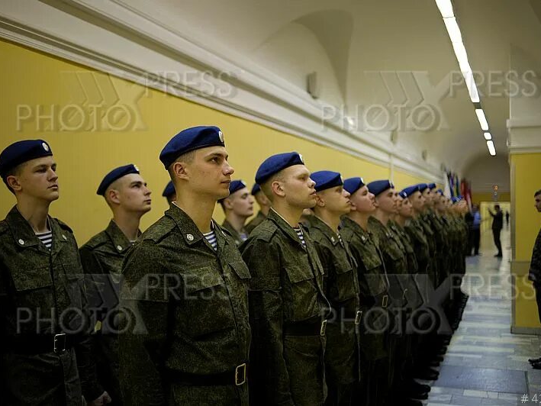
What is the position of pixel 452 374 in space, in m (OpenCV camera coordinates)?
(1.90, 1.78, 6.02)

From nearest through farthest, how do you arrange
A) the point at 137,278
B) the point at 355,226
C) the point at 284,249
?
1. the point at 137,278
2. the point at 284,249
3. the point at 355,226

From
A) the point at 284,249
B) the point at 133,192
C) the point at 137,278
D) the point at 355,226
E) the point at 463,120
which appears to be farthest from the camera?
the point at 463,120

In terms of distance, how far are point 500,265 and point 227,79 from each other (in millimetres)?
12803

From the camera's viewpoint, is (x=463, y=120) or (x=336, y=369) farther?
(x=463, y=120)

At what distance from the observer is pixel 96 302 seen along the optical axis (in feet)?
10.6

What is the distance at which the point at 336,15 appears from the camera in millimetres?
6948

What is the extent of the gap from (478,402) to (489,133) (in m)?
13.0

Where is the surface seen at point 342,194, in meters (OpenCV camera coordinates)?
(0.49, -0.06, 3.94)

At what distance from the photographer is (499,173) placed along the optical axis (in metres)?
24.6

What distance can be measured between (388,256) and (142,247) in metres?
3.28

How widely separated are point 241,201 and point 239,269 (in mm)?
2475

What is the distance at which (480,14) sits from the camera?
7085mm

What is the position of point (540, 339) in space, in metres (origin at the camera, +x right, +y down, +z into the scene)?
(3.54, 1.79, 7.57)

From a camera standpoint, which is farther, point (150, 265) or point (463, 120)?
point (463, 120)

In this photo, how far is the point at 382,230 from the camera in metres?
5.28

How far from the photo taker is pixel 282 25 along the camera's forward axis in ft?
21.2

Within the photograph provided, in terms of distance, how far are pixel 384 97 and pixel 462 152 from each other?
11.5m

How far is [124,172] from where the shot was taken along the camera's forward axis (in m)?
3.62

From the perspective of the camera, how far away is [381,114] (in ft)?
37.5

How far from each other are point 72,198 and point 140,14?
153 centimetres

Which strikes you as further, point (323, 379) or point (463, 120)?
point (463, 120)

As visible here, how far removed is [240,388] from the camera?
2.26 metres
